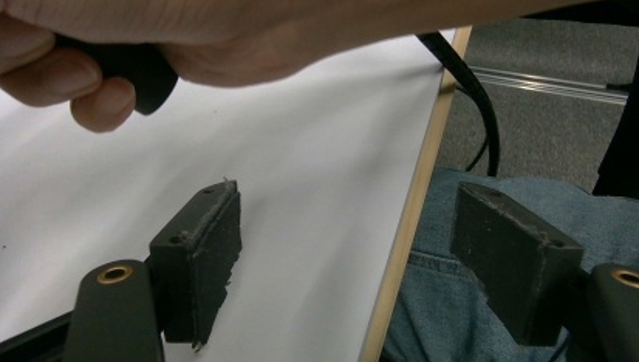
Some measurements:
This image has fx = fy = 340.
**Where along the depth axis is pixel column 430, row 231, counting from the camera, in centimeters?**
26.0 centimeters

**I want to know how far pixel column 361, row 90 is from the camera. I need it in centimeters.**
21.3 centimeters

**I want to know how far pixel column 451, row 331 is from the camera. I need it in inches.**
9.4 inches

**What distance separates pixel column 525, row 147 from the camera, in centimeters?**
99.2 centimeters

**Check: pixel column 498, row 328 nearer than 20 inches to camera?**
Yes

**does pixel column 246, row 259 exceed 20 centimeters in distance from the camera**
No

